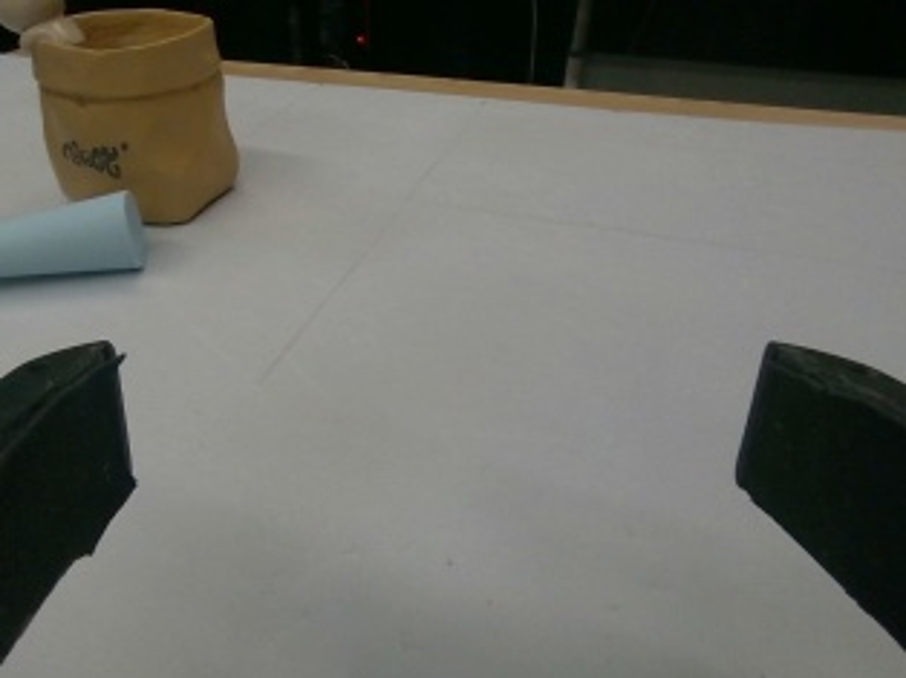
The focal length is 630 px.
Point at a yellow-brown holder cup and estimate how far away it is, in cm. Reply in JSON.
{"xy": [131, 85], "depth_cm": 24.5}
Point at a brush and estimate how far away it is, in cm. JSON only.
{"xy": [82, 238], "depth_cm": 24.0}
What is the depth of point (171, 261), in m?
0.261
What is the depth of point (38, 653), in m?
0.135
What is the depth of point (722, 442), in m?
0.174
